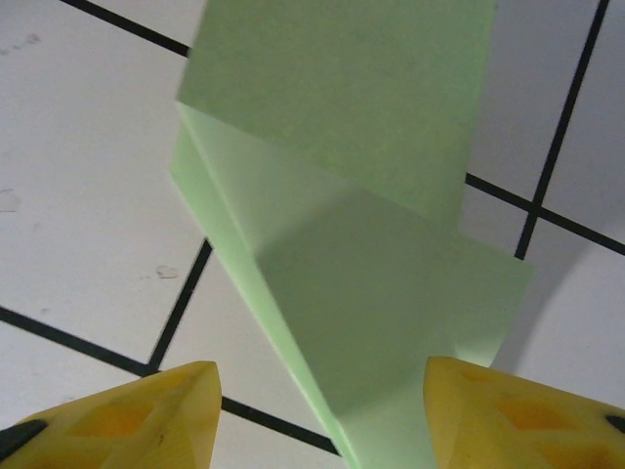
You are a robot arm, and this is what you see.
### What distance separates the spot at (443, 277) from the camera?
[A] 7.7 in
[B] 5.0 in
B

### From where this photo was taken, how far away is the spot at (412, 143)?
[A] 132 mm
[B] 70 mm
A

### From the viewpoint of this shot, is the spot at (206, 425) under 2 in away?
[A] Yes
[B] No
B

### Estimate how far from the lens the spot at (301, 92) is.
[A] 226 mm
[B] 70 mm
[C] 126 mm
C

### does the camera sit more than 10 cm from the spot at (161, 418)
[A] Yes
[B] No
B

